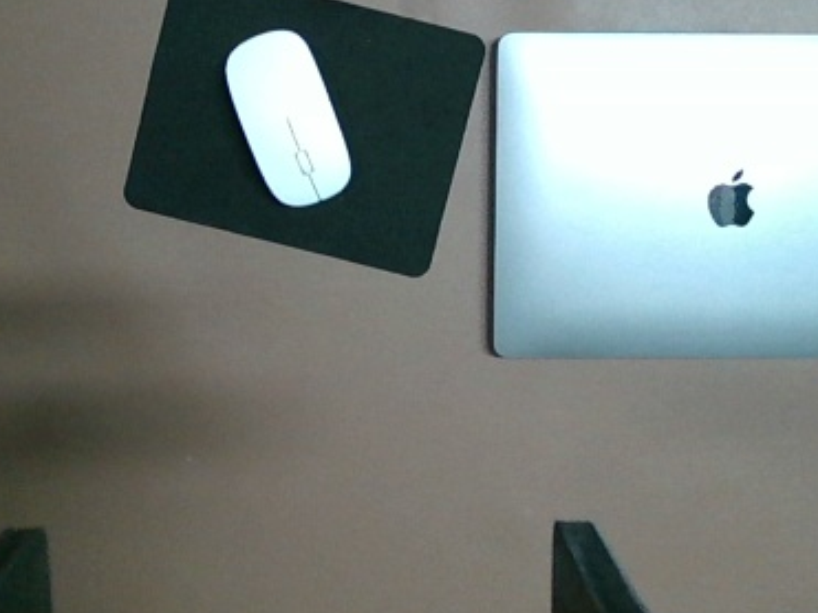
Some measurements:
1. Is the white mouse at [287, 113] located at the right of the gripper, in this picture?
nope
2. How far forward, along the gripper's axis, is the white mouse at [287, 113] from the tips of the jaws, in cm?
Estimated 37.6 cm.
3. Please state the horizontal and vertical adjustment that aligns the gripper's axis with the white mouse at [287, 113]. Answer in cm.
Go 3.5 cm to the left and 9.6 cm up.
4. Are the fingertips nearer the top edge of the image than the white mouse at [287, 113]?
Nope.
